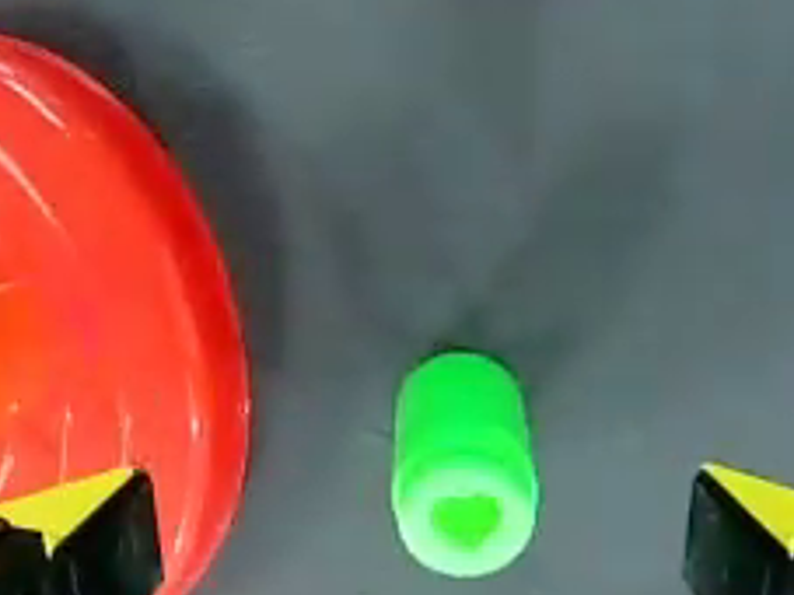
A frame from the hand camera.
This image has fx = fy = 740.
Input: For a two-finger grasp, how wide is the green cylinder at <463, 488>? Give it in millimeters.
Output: 23 mm.
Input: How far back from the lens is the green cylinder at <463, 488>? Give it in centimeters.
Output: 11.5 cm.
